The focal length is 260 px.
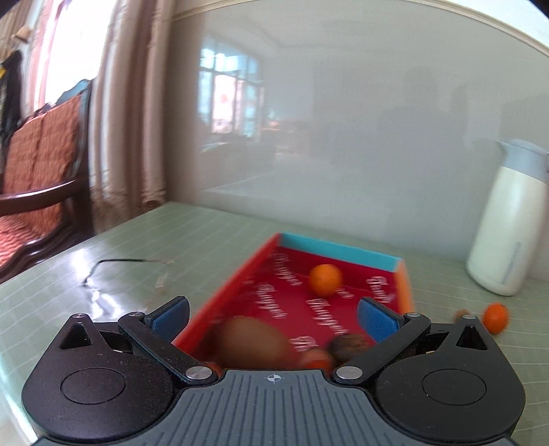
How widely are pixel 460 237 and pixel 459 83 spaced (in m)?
0.32

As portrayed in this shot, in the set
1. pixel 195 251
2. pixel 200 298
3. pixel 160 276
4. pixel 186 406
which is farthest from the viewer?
pixel 195 251

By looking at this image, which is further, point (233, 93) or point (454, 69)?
point (233, 93)

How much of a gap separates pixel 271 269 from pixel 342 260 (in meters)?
0.10

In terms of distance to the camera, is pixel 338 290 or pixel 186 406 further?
pixel 338 290

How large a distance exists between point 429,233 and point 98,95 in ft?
2.76

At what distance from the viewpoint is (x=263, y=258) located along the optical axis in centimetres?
30.4

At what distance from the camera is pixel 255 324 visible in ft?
0.65

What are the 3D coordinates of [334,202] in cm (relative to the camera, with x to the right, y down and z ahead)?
(12.7, -7.3, 52.5)

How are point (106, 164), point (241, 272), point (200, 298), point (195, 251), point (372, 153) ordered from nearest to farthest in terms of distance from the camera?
point (241, 272)
point (200, 298)
point (195, 251)
point (372, 153)
point (106, 164)

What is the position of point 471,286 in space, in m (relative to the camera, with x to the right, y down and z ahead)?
(0.346, 0.086, 0.345)

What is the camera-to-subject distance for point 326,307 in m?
0.29

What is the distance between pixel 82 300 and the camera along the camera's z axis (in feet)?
0.81

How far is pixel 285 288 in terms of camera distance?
0.32 metres

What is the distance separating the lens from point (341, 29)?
0.38 m

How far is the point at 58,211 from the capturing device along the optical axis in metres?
0.59

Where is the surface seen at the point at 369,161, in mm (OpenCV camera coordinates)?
(190, -150, 469)

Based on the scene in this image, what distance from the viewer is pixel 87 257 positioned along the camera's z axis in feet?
1.09

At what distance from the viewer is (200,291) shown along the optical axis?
0.991ft

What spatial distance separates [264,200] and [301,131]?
0.583ft

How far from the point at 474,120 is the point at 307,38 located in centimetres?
38.0

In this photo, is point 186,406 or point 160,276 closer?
point 186,406

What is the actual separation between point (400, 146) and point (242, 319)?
432 millimetres
